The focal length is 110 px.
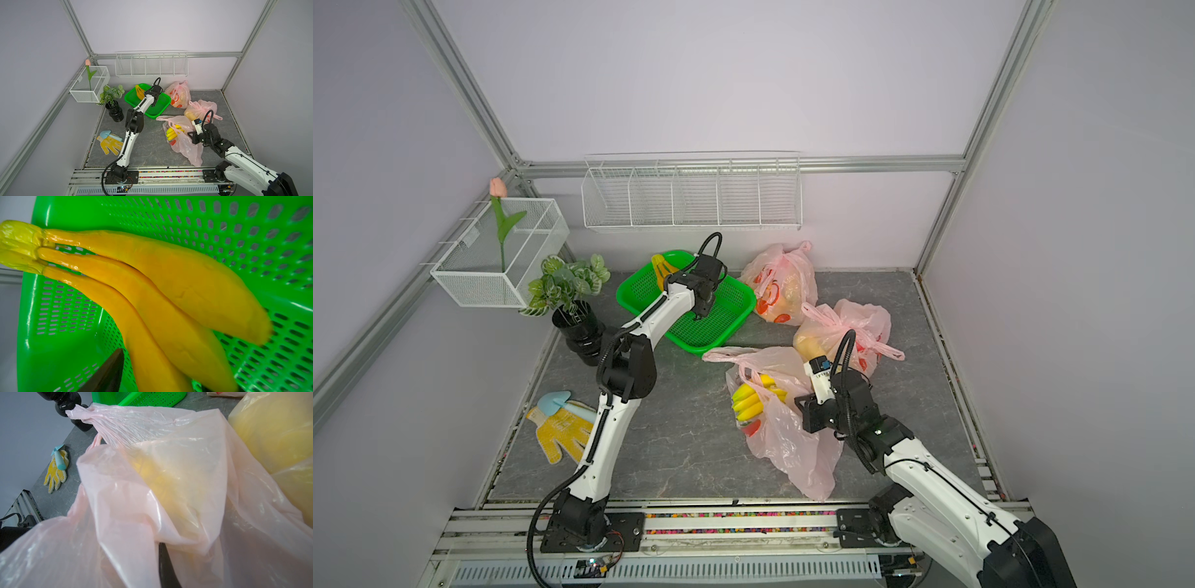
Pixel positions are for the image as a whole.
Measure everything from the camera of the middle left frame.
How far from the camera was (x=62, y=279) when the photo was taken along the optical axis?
5.06 inches

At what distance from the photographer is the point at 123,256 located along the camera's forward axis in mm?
102

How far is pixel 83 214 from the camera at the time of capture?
0.136 meters

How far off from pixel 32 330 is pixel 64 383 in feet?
0.285

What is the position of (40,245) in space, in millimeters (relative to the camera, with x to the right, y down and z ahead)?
(-131, -49, 122)

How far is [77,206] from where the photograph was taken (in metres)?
0.129

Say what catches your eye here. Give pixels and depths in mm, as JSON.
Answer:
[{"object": "green basket", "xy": [253, 246], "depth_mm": 77}]

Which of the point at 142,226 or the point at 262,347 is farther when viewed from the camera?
the point at 142,226

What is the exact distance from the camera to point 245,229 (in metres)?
0.068

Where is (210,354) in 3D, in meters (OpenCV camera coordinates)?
(0.028, 0.031, 0.058)

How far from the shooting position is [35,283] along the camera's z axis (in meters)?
0.142

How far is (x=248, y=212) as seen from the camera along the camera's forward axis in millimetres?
63

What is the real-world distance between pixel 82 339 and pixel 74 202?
0.204m

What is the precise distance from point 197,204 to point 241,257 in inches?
2.00

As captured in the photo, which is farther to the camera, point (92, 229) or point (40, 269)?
point (92, 229)

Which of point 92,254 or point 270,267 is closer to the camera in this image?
point 270,267

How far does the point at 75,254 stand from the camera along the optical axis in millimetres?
126

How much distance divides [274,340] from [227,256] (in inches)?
2.90
